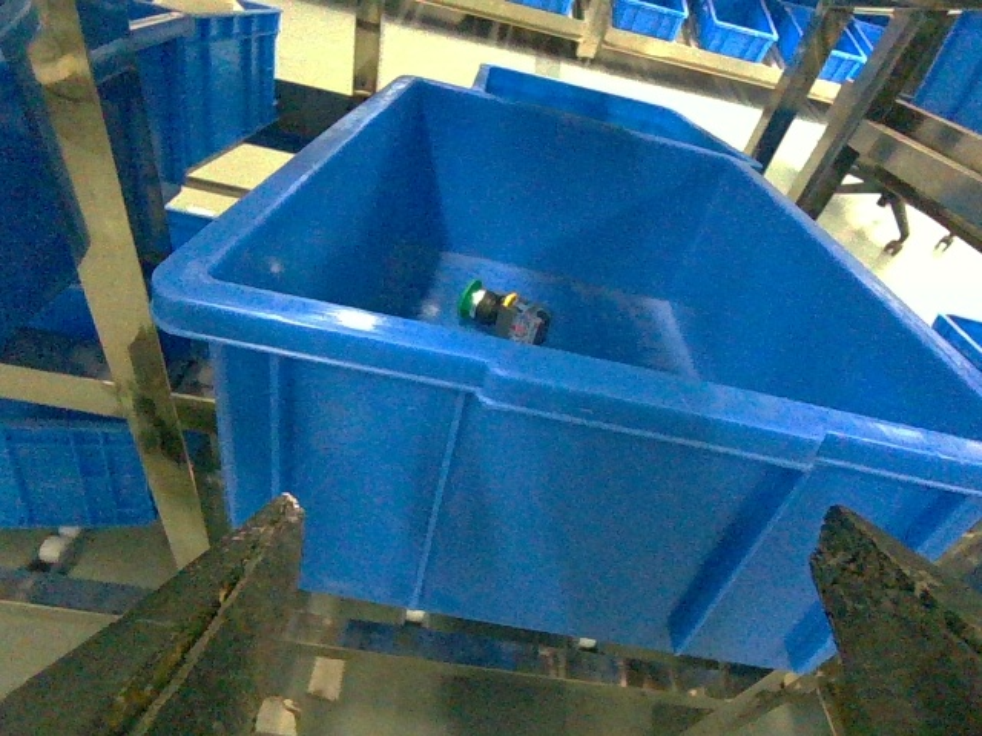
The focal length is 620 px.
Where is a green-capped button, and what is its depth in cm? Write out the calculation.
Pixel: (502, 312)
Opposite edges: (461, 299), (547, 328)
Span in pixels = √((547 − 461)² + (328 − 299)²) = 91 px
Physical span ≈ 8.1 cm
Depth = focal length × physical span / span in pixels = 620 × 8.1 / 91 = 55.2 cm
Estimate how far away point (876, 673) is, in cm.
8.4
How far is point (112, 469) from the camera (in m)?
0.727
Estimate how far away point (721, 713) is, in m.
0.741
